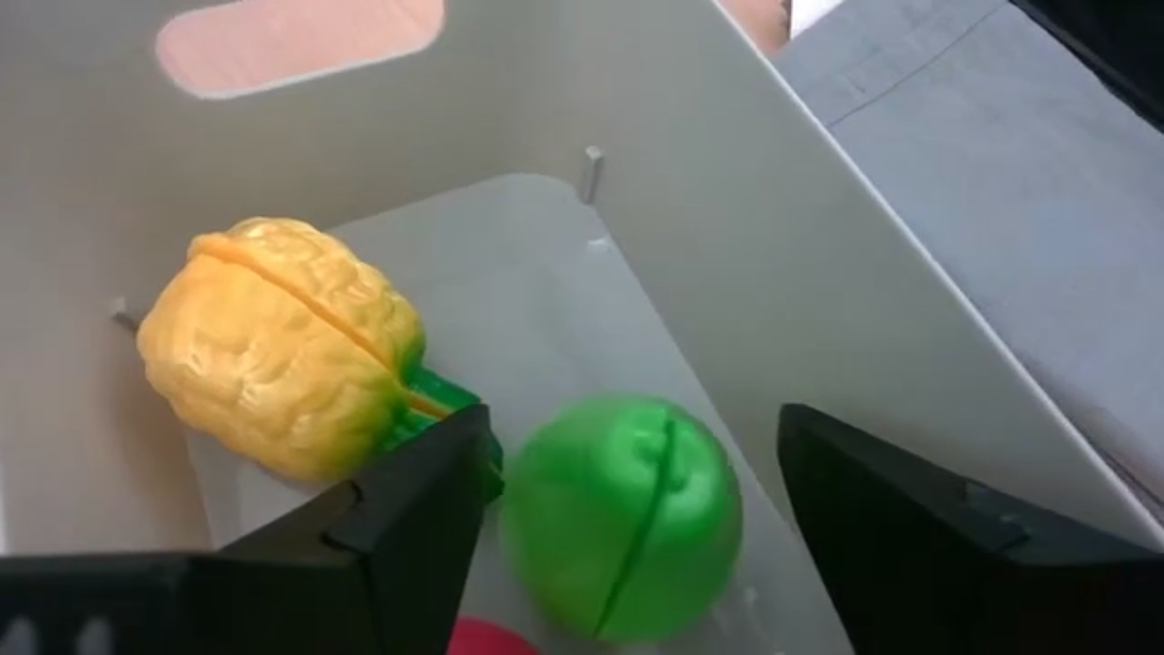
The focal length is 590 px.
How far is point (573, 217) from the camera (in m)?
0.17
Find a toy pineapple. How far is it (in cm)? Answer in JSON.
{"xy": [280, 335], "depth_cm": 10.6}
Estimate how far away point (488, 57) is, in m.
0.14
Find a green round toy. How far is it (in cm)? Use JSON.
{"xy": [621, 501], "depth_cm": 8.8}
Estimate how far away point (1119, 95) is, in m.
0.22
